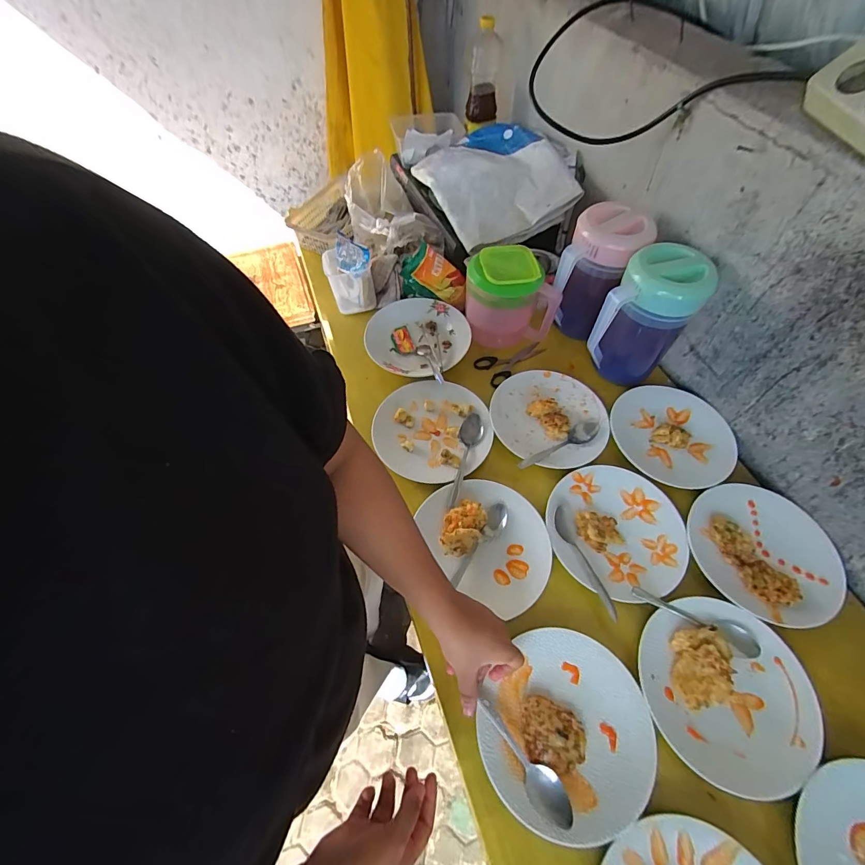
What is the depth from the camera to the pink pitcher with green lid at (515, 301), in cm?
76.7
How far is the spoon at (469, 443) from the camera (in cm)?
66.2
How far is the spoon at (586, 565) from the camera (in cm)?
58.1
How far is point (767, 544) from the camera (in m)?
0.594
